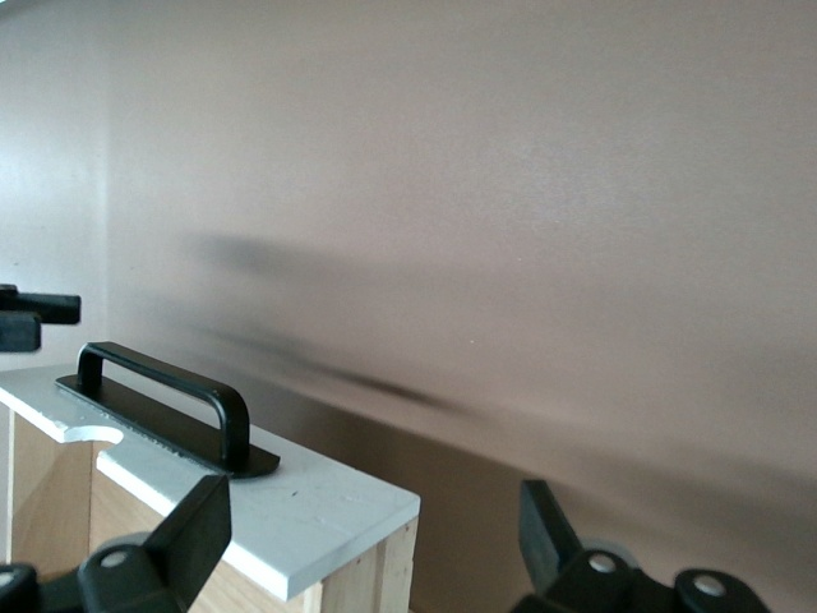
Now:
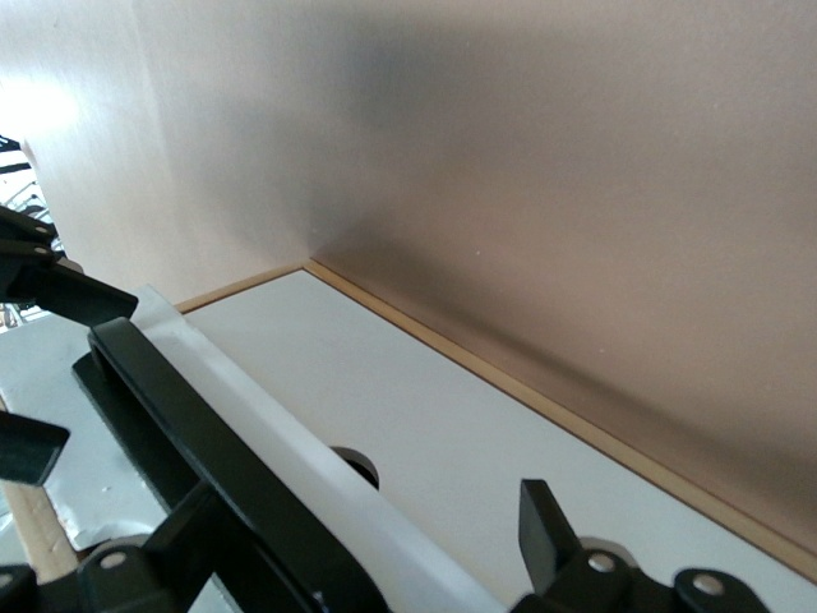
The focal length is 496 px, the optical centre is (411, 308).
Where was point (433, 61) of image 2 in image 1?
[291, 380]
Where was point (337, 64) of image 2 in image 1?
[241, 369]
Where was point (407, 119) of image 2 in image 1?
[278, 405]
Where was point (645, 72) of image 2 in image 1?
[375, 404]
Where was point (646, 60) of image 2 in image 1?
[374, 400]
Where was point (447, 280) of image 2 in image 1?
hidden
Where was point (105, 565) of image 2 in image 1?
on the gripper
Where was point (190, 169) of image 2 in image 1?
hidden
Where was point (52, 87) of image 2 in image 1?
hidden
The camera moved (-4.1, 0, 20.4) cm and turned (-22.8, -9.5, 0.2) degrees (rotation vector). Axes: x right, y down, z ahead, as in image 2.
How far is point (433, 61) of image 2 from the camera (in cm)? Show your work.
In image 1: (291, 380)
Lens distortion: small
With the camera's turn undone = (291, 380) rotated by (22.8, 9.5, -0.2) degrees = (375, 180)
Parallax in y = 180 − 61 = 119 px
Pixels from centre = 180 − 308 = -128 px
Depth = (focal length × move down − pixels from centre × move ahead) ÷ parallax = (496 × 0 − (-128) × 20.4) ÷ 119 = (0 − (-2611.2)) ÷ 119 = 2611.2 ÷ 119 = 21.9 cm
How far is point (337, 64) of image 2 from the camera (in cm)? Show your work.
In image 1: (241, 369)
Lens distortion: small
With the camera's turn undone = (241, 369) rotated by (22.8, 9.5, -0.2) degrees = (326, 169)
Parallax in y = 169 − 64 = 105 px
Pixels from centre = 169 − 308 = -139 px
Depth = (focal length × move down − pixels from centre × move ahead) ÷ parallax = (496 × 0 − (-139) × 20.4) ÷ 105 = (0 − (-2835.6)) ÷ 105 = 2835.6 ÷ 105 = 27.0 cm
